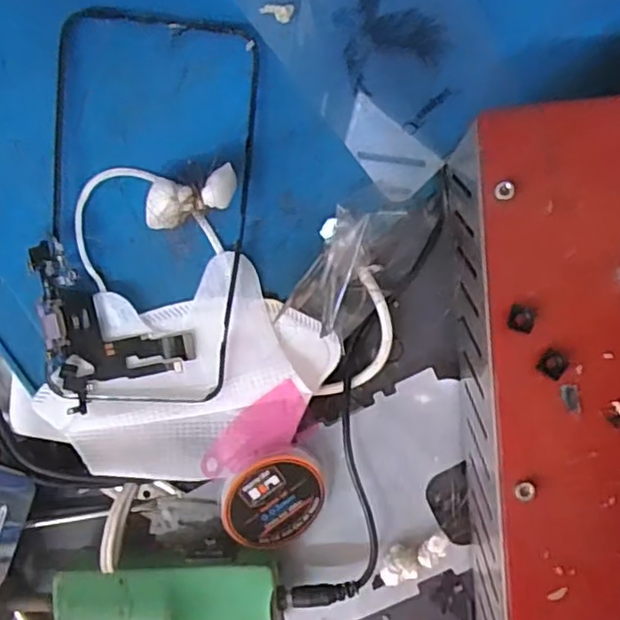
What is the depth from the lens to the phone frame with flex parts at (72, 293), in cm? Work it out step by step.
Edges: (131, 10), (82, 414)
True size across the line of sight ≈ 15.9 cm
Size in pixels = √((131 - 82)² + (414 - 10)²) = 407 px
Focal length ≈ 650 px
Distance from the camera = focal length × true size / size in pixels = 650 × 15.9 / 407 = 25.4 cm
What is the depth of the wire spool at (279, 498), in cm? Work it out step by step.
Edges: (220, 497), (325, 496)
True size across the line of sight ≈ 4.7 cm
Size in pixels = √((325 - 220)² + (497 - 496)²) = 105 px
Distance from the camera = focal length × true size / size in pixels = 650 × 4.7 / 105 = 29.1 cm
